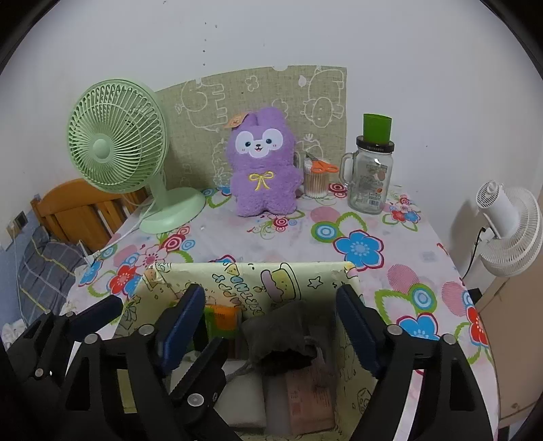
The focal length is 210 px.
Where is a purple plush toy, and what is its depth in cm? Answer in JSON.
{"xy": [261, 163], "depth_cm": 35.8}
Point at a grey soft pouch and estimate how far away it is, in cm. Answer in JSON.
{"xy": [284, 339], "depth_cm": 14.2}
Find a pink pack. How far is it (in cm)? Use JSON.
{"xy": [309, 397], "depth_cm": 14.3}
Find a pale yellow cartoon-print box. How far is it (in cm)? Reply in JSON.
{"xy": [251, 275], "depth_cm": 17.6}
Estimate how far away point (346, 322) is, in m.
0.095
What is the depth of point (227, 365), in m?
0.167
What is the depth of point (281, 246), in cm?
33.0
